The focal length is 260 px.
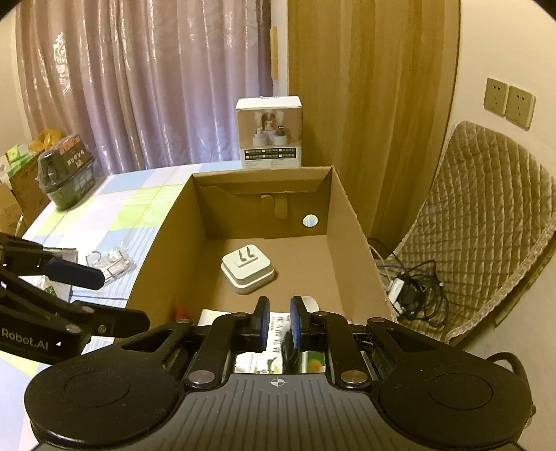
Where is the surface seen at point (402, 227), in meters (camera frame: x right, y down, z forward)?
(0.477, -0.047, 0.908)

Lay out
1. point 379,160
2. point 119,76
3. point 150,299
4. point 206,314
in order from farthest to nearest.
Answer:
1. point 119,76
2. point 379,160
3. point 206,314
4. point 150,299

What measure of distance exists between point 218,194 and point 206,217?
5.2 centimetres

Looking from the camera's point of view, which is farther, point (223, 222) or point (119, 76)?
point (119, 76)

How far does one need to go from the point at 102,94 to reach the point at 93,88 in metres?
0.086

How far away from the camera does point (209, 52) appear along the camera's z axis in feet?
3.696

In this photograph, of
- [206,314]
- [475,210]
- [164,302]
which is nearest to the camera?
[164,302]

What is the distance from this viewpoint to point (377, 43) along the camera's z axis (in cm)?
48.9

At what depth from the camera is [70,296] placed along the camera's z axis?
349 millimetres

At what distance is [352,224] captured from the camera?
281 mm

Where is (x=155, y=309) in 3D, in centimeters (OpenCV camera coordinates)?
(-12.4, 7.2, 23.9)

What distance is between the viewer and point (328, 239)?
0.430 meters

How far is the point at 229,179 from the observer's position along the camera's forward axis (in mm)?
371

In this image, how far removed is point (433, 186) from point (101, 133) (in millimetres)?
1805

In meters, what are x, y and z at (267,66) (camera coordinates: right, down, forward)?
(-0.052, -0.954, 1.194)

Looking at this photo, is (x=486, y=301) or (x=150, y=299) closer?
(x=150, y=299)

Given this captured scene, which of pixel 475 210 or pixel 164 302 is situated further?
pixel 475 210

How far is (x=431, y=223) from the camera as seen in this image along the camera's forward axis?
68.6 cm

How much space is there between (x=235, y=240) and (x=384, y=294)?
301mm

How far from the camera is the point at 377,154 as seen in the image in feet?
2.333

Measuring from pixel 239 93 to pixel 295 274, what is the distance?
51.04 inches

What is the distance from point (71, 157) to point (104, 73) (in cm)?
100.9

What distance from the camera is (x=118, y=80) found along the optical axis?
1.092 meters
